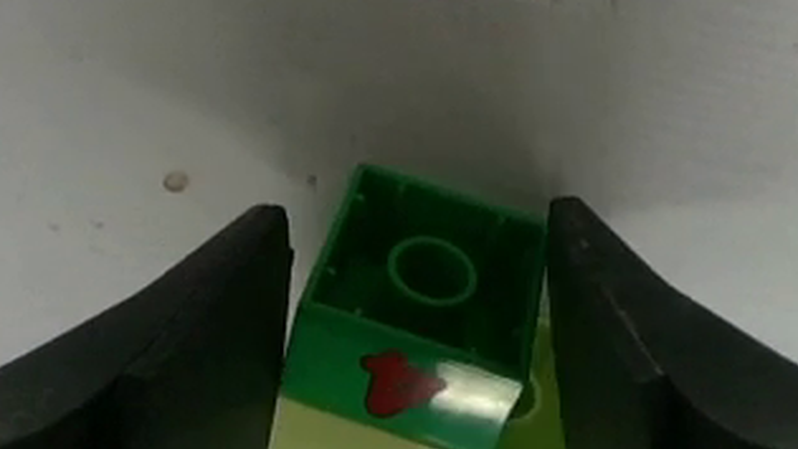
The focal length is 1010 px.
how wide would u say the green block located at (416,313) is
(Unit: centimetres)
The green block located at (416,313): about 3.2 cm.
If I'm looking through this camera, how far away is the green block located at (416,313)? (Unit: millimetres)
It's roughly 140 mm from the lens.
